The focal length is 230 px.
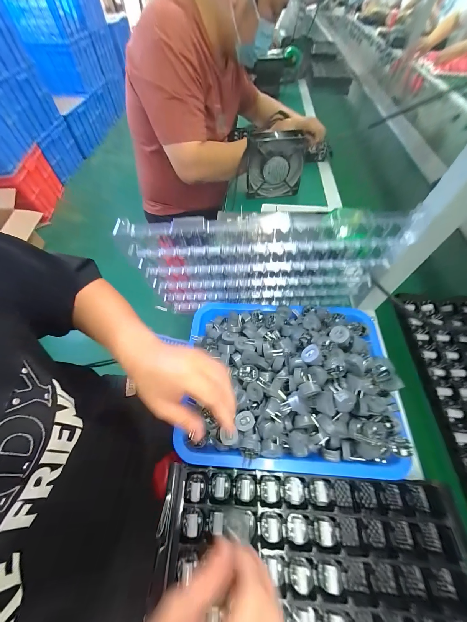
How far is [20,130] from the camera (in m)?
1.636

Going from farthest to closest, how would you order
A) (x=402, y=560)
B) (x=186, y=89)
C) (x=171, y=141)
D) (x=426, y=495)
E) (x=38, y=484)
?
1. (x=171, y=141)
2. (x=186, y=89)
3. (x=426, y=495)
4. (x=402, y=560)
5. (x=38, y=484)

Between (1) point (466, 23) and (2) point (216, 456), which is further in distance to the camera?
(1) point (466, 23)

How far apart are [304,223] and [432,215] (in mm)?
174

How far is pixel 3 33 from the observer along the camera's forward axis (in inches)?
55.89

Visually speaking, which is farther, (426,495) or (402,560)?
(426,495)

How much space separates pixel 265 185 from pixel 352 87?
1209 millimetres

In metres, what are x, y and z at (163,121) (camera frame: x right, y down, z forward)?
(-0.174, -0.476, 0.563)

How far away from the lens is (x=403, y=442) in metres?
0.303

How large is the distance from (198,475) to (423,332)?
0.460 m

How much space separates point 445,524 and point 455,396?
185 millimetres

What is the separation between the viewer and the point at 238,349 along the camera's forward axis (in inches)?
14.58

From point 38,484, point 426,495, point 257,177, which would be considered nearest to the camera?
point 38,484

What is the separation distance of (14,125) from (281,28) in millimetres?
1901

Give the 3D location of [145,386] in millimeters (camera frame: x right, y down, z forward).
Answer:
(-106, 91, 271)

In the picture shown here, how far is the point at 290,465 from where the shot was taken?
30.3 cm

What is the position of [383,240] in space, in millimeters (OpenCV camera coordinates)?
(194, -91, 291)

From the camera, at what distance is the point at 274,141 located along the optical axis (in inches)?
22.30

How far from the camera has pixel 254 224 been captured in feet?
0.881

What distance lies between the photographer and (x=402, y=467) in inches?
11.58

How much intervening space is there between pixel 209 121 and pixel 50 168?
2081mm

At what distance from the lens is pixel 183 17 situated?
465 mm

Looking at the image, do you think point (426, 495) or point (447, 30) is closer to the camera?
point (426, 495)
